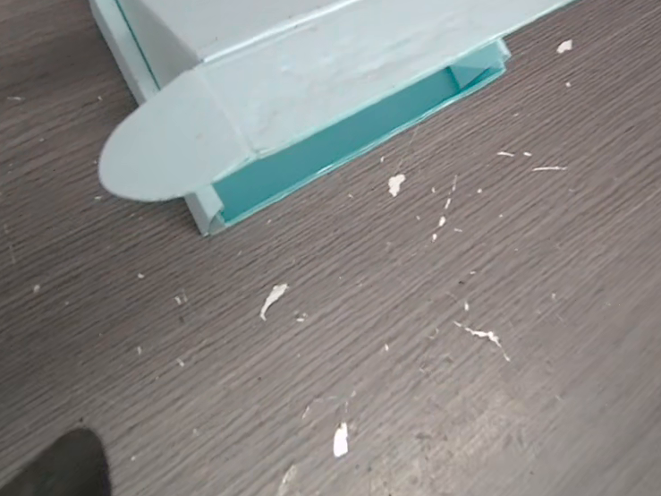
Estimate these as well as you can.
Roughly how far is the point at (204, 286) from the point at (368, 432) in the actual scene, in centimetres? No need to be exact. 9 centimetres
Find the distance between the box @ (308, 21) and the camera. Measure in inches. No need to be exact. 6 inches
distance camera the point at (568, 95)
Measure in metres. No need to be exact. 0.32 metres
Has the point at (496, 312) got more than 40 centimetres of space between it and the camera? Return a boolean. False
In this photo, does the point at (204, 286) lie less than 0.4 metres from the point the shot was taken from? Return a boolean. True
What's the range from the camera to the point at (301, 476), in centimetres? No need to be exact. 26 centimetres
